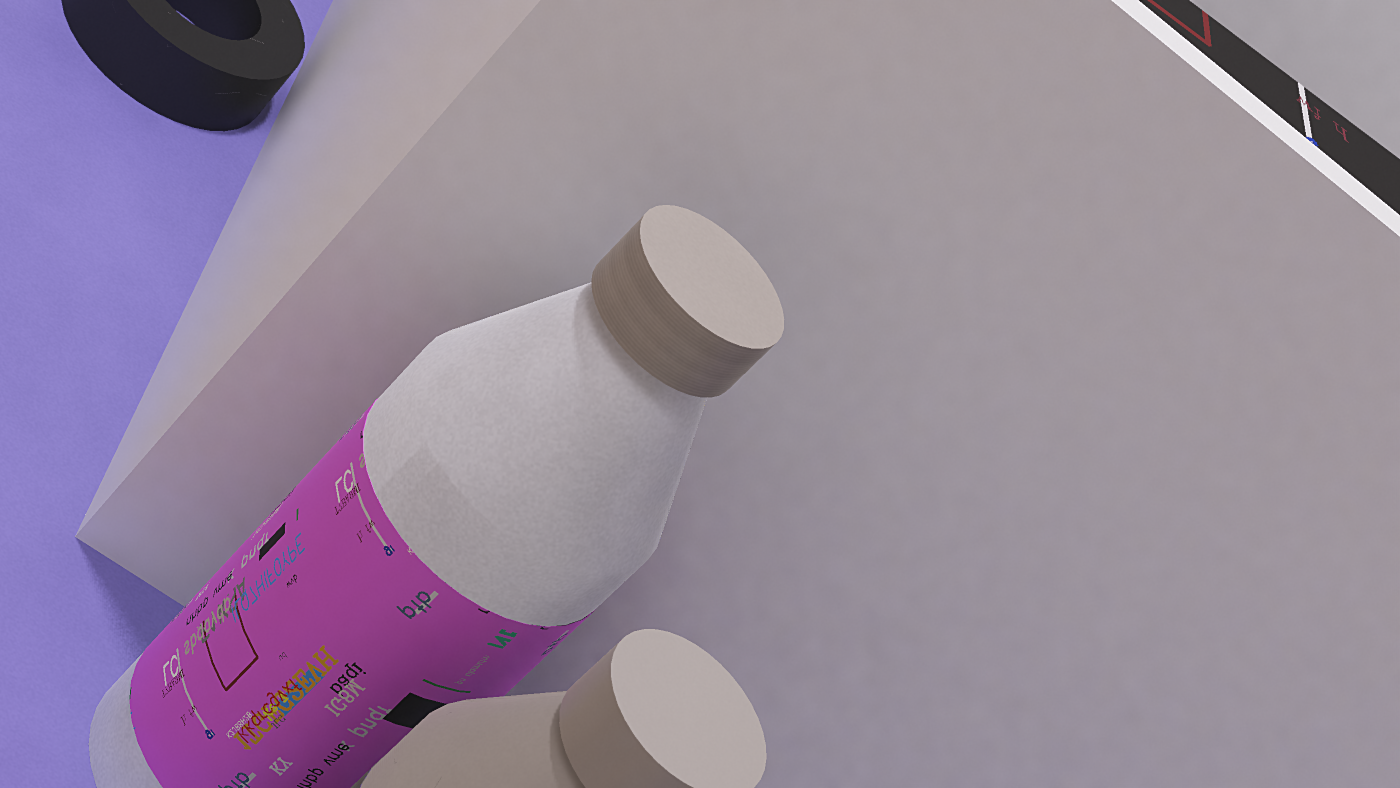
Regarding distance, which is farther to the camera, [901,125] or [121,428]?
[121,428]

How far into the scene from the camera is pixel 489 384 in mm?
431

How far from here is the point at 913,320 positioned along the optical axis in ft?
1.555

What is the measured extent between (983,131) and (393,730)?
0.477 feet

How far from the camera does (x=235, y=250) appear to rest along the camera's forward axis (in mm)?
578

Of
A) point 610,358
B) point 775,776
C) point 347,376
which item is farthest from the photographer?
point 775,776

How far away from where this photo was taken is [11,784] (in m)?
0.473

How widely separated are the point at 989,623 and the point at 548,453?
0.122 m

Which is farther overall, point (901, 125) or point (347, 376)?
point (347, 376)

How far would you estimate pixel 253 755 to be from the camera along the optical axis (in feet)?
1.525

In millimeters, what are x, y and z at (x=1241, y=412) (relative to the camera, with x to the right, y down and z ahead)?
(98, 3, 478)

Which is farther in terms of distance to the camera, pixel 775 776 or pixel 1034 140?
pixel 775 776

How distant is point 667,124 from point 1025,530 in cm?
10.8

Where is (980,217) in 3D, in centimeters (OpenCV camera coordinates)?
(4.9, -3.1, 46.0)

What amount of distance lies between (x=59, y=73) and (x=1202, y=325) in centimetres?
28.8

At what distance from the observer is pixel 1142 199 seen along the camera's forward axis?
45.5 cm

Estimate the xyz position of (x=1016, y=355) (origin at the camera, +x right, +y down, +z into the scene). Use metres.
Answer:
(0.057, -0.007, 0.476)

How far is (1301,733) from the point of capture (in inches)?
20.48

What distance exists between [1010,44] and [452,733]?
147 millimetres

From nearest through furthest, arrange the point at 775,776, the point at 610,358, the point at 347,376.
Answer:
the point at 610,358
the point at 347,376
the point at 775,776

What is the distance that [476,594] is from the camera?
1.436 ft

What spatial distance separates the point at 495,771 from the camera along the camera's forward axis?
40.0cm
